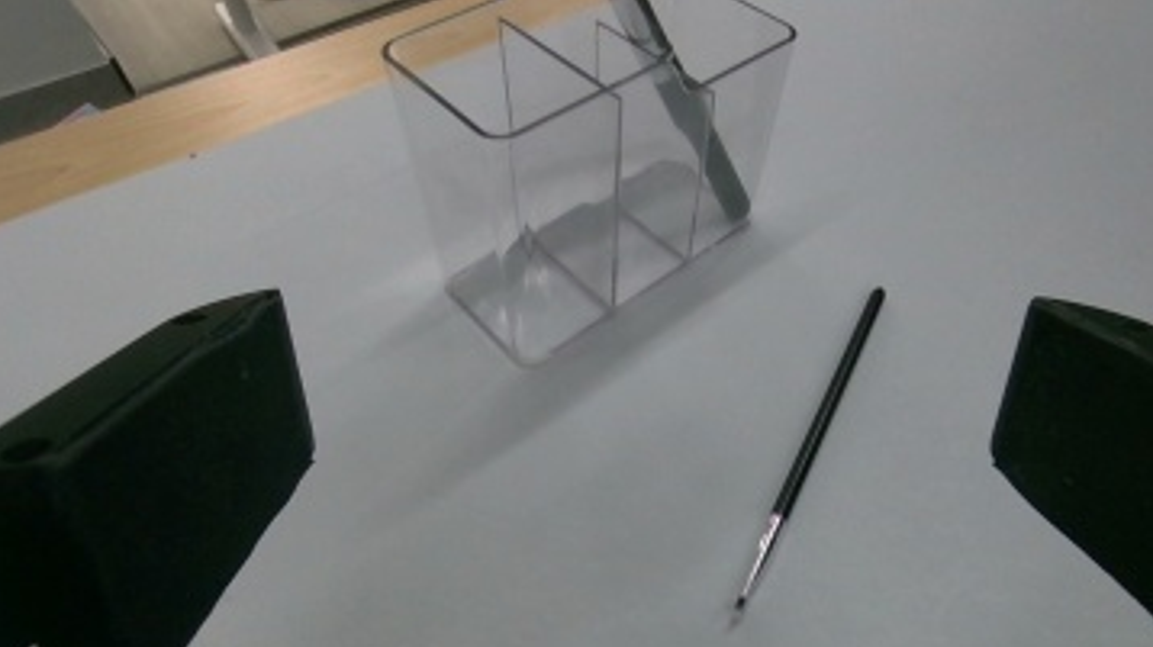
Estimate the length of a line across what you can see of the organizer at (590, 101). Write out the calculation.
True size ≈ 13.0 cm
Edges: (427, 204), (775, 111)
Apparent size = √((775 - 427)² + (204 - 111)²) = 360 px
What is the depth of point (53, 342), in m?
0.27
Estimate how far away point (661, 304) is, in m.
0.28
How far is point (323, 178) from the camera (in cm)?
32.3
